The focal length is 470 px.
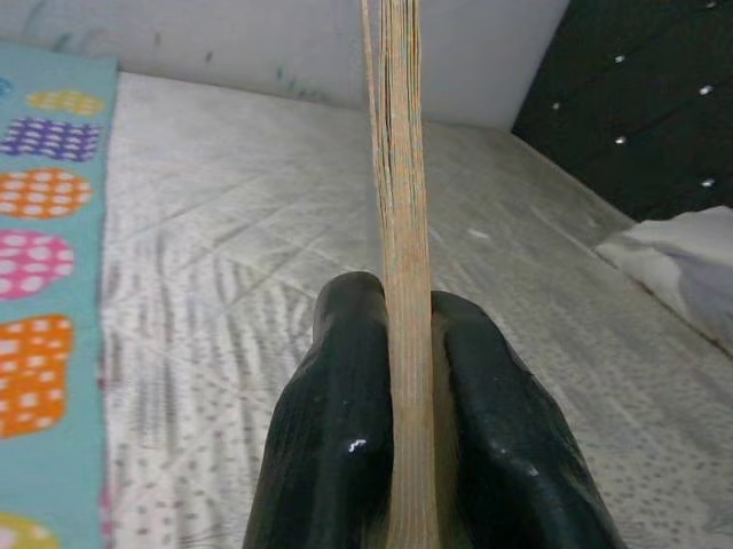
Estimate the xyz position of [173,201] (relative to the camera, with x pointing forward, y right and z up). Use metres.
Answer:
(0.703, -0.298, 0.109)

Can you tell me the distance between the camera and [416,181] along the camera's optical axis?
0.09m

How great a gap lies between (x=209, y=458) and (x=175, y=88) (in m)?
0.94

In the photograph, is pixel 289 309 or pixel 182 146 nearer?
pixel 289 309

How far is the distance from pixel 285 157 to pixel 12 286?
1.805 feet

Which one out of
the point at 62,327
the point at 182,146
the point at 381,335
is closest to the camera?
the point at 381,335

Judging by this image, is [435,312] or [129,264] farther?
[129,264]

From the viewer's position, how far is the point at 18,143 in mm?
702

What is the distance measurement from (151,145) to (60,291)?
403 millimetres

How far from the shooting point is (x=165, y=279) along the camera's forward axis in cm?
56.5

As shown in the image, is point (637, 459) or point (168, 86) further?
point (168, 86)

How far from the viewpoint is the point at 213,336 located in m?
0.51

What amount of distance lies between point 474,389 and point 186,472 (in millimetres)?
398

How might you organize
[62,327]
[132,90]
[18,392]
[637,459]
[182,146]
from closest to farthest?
[18,392] < [62,327] < [637,459] < [182,146] < [132,90]

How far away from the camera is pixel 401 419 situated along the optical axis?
0.07m

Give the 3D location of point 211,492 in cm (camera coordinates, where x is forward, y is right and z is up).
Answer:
(38.4, -13.2, -18.0)

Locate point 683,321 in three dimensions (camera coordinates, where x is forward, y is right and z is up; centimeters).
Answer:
(86.7, 57.9, -8.9)

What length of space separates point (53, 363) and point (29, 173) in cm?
36.6

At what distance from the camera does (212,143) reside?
0.90 m

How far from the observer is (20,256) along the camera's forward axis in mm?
527

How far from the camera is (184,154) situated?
82.8 centimetres

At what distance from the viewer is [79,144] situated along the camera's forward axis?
2.454ft

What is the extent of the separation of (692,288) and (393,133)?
95.9cm
